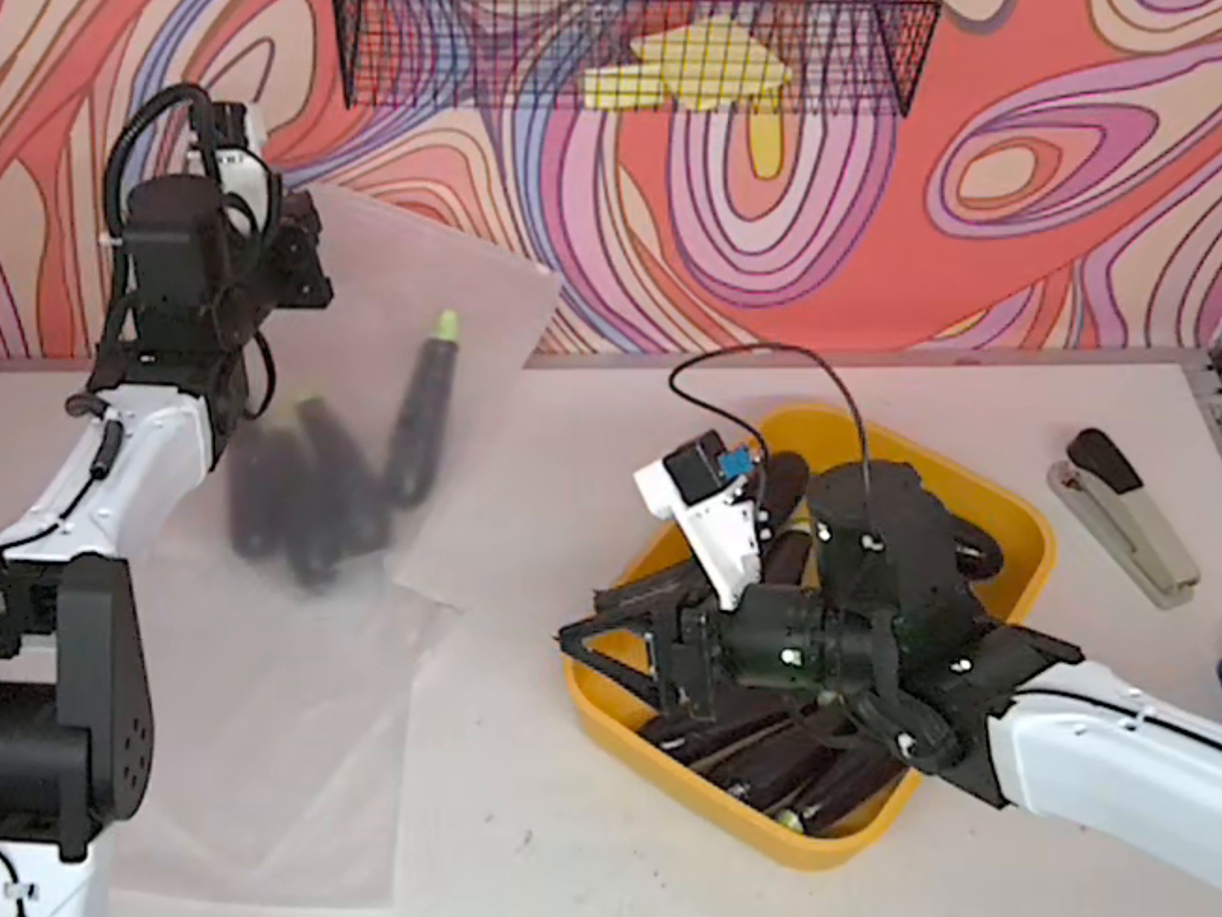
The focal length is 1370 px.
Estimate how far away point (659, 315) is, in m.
1.234
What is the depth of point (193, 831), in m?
0.945
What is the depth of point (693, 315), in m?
1.234
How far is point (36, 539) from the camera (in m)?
0.645
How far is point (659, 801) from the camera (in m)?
0.957
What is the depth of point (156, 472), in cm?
72.3
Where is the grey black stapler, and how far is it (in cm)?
(1091, 483), 110.4 cm
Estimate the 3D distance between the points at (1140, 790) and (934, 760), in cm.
10.2
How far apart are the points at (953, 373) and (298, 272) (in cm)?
63.3
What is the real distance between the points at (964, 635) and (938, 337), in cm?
62.0
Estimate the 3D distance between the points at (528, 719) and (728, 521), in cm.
30.4
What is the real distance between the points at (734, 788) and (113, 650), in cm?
46.7
